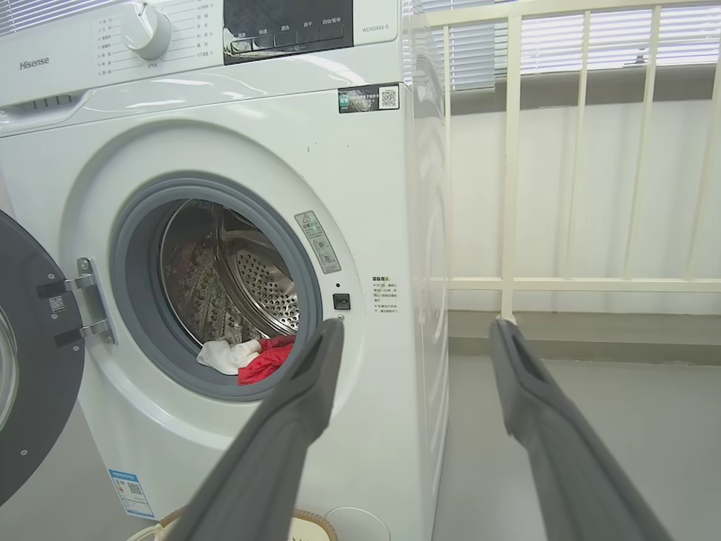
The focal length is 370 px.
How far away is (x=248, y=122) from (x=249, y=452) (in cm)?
44.5

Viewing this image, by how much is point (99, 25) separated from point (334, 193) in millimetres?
358

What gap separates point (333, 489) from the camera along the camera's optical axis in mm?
545

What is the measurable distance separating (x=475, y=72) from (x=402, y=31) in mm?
1053

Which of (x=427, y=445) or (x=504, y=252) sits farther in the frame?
(x=504, y=252)

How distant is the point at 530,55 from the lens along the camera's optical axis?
120.0cm

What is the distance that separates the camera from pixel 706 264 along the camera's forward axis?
114.0 centimetres

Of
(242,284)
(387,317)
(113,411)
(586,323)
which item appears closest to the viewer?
(387,317)

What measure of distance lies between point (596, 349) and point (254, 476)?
1355 mm

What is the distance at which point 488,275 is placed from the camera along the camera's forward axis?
4.575ft

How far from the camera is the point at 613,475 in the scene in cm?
5.2

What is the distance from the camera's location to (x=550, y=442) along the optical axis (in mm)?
62

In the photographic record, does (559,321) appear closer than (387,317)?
No

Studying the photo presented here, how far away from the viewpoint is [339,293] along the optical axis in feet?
1.585

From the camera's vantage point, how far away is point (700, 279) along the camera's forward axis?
1124 mm

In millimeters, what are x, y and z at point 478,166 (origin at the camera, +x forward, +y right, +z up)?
(1331, 431, 381)

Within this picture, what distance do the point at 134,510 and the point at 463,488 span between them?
0.650m

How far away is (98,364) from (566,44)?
149.2 centimetres

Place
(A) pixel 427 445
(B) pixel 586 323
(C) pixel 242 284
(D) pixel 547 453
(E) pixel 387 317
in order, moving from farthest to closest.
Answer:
1. (B) pixel 586 323
2. (C) pixel 242 284
3. (A) pixel 427 445
4. (E) pixel 387 317
5. (D) pixel 547 453

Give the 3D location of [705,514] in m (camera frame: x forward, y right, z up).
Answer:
(0.553, 0.637, -0.451)

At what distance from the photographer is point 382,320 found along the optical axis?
453 mm

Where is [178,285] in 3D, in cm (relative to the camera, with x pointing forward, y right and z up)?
(82.6, -38.5, -3.5)

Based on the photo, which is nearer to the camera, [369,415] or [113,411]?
[369,415]
